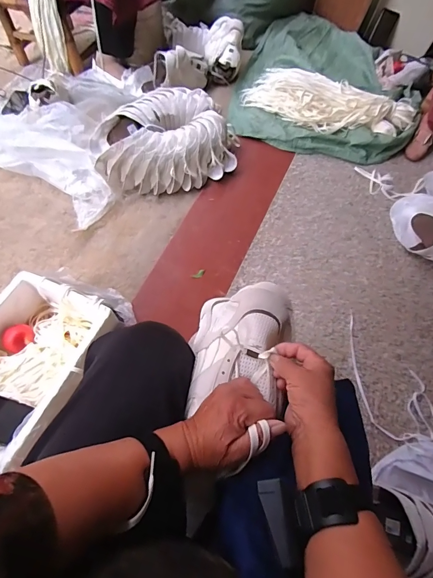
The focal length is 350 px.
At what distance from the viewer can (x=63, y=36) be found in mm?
1213

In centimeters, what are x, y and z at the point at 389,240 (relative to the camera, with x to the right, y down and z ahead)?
(55.1, -15.4, 111.4)

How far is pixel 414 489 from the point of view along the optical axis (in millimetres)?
772

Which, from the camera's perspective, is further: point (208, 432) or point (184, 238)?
point (184, 238)

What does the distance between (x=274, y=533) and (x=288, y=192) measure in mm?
1004

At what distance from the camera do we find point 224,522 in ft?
1.254

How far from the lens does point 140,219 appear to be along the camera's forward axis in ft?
3.485

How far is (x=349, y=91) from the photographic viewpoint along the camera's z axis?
49.64 inches

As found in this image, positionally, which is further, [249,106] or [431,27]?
[431,27]

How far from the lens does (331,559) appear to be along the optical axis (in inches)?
11.22

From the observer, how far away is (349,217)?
3.704 ft

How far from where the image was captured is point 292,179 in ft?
3.817

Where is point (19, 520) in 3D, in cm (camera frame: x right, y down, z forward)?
(-14.2, 16.7, 25.2)

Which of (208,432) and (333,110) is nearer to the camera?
(208,432)

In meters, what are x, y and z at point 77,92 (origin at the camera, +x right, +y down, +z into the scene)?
(-0.525, -0.744, 1.322)

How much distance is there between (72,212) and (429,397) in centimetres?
112.1

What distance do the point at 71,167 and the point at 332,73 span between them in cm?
109.7

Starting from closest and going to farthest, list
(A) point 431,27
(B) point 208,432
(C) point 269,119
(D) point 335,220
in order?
(B) point 208,432 < (D) point 335,220 < (C) point 269,119 < (A) point 431,27

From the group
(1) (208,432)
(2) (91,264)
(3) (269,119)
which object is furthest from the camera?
(3) (269,119)

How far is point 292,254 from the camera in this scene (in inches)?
41.08

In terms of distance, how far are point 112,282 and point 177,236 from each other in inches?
8.87

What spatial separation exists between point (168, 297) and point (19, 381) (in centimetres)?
39.0
